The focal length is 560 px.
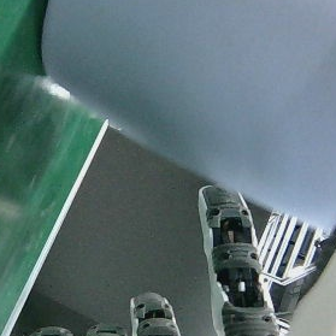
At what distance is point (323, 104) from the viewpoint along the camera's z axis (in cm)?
10.0

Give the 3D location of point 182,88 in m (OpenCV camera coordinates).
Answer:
(0.003, -0.016, 0.113)

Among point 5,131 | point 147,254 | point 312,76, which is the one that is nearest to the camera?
point 312,76

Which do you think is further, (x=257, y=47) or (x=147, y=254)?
(x=147, y=254)

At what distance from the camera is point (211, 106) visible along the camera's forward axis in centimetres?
11.1

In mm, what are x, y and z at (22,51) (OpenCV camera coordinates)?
(-33, -27, 128)

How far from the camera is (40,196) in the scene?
0.219 metres

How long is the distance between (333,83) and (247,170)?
0.023 meters

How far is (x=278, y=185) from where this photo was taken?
0.364 feet

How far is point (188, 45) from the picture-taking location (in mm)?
111

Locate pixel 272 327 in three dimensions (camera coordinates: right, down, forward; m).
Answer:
(0.033, 0.049, 0.174)

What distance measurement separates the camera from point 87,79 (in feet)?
0.424

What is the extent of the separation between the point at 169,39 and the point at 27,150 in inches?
2.86

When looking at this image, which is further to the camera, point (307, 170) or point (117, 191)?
point (117, 191)

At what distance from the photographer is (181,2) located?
113 millimetres

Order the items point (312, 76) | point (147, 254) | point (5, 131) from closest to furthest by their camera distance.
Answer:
point (312, 76) < point (5, 131) < point (147, 254)

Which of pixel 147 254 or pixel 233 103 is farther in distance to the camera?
pixel 147 254

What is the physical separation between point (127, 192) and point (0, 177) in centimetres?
45.5

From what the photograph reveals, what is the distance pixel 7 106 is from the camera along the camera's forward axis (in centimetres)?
13.4

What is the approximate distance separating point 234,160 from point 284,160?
0.036 ft

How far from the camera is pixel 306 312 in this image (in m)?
0.075

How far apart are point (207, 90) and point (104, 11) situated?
3.0 centimetres

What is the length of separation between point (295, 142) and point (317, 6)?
2.4 cm
